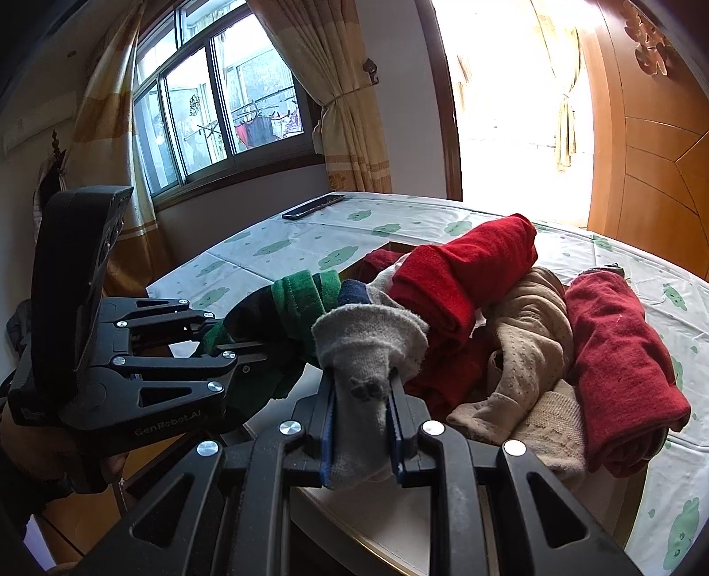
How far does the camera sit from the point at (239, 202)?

About 1324 mm.

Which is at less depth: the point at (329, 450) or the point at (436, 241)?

The point at (329, 450).

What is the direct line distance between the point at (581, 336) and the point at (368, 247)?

About 344 mm.

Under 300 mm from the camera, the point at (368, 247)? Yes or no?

No.

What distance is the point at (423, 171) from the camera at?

About 1063 mm.

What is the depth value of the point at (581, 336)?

About 124 mm.

